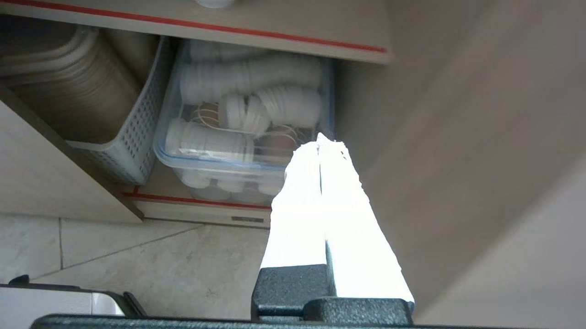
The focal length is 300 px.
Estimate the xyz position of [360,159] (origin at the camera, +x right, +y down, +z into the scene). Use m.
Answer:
(0.092, -0.009, 0.418)

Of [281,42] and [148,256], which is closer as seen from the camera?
[281,42]

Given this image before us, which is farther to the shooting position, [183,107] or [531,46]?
[183,107]

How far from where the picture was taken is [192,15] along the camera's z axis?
0.36m

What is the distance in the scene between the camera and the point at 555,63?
130 mm

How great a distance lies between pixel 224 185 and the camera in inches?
24.34

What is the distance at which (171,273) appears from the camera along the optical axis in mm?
681

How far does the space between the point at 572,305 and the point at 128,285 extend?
75.6cm

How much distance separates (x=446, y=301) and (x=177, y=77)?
55.3 centimetres

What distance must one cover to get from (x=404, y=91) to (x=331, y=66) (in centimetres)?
36.0

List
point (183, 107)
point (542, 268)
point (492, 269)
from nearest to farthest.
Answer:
point (542, 268), point (492, 269), point (183, 107)

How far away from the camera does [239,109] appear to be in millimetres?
555

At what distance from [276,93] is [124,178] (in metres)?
0.38

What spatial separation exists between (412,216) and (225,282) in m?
0.55

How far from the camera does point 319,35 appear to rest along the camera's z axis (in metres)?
0.37

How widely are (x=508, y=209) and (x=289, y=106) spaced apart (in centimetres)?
47.0

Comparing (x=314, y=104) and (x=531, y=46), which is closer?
(x=531, y=46)

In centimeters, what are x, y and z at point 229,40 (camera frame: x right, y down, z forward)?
(-7.9, -15.3, 36.1)

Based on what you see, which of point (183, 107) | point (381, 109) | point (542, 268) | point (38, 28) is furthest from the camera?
point (183, 107)

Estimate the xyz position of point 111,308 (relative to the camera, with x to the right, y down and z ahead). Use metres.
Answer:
(-0.264, 0.204, 0.423)

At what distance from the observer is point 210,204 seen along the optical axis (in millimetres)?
659

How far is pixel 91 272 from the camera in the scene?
66.2 centimetres

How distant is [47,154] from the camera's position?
38.4cm
